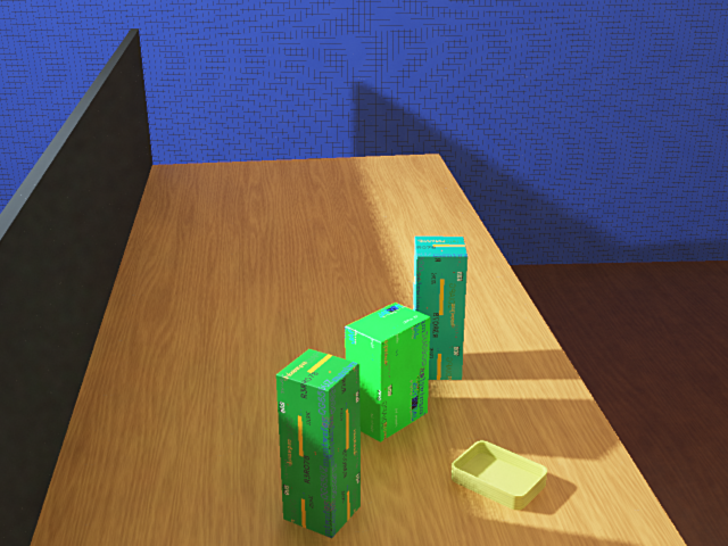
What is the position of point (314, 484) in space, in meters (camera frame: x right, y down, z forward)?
(-0.056, 0.240, 1.031)

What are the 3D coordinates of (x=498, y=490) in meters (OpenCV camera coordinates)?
(0.164, 0.264, 1.102)

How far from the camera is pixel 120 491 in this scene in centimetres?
112.9

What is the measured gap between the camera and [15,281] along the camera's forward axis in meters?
1.03

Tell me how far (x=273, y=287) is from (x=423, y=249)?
44.6 centimetres

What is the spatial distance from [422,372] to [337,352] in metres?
0.23

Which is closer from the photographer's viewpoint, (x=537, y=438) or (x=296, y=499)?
(x=296, y=499)

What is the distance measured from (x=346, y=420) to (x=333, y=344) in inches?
17.96

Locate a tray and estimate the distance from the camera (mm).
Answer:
(499, 474), 1154 mm

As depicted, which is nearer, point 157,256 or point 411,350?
point 411,350

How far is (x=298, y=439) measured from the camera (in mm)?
1018

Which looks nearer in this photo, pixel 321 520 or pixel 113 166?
pixel 321 520

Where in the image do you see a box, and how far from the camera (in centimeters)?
(390, 367), 119.1 centimeters

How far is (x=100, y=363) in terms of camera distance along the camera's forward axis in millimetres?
1417

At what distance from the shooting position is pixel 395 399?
4.001ft

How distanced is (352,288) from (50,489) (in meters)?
0.69

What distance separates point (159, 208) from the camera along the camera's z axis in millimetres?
2042

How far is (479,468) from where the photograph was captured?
1.17m

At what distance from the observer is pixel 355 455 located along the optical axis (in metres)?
1.06
